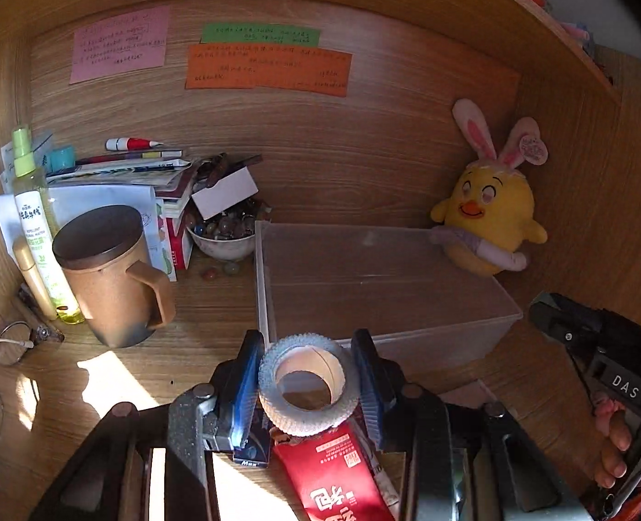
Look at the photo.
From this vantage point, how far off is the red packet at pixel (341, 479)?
6.0 inches

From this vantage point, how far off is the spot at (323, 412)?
3.6 inches

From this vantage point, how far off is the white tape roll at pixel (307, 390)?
8.8 inches

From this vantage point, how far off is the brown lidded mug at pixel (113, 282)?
7.0 inches

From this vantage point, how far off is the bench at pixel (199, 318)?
10.7 inches

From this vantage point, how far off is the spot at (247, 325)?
10.9 inches

